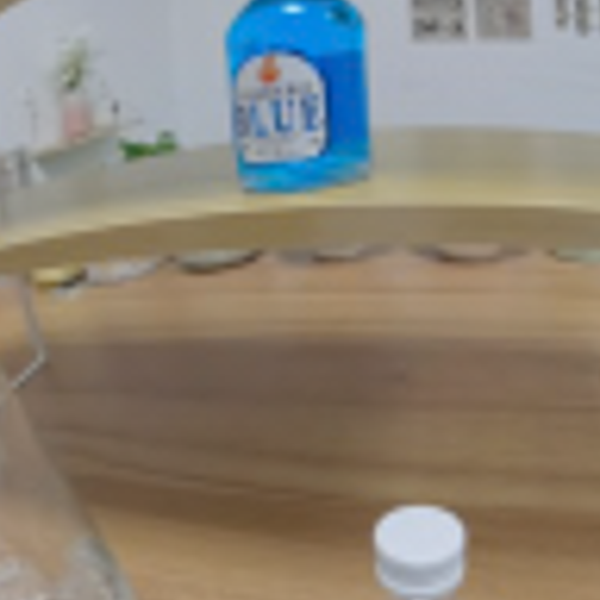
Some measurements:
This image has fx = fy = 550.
<question>Does the blue bottle at (x=296, y=53) lie farther from the camera than the point at (x=521, y=109)?</question>
<answer>no</answer>
<question>Checking: how far is the point at (x=253, y=540) from my camera right now in cm?</question>
<answer>23.8</answer>
<question>What's the distance to the point at (x=490, y=53) from the camera position in cm?</question>
<answer>165.5</answer>
<question>Find the depth of the point at (x=553, y=109). Use cm.</question>
<answer>166.2</answer>
<question>Looking at this photo, what's the depth of the point at (x=334, y=540) in cm?</question>
<answer>23.0</answer>
<question>Taking depth into account, what's the distance between the point at (x=521, y=109) and the blue bottle at (x=296, y=53) in cm?</question>
<answer>183.4</answer>
<question>Give me the depth of the point at (x=465, y=153). Use cm.</question>
<answer>20.0</answer>
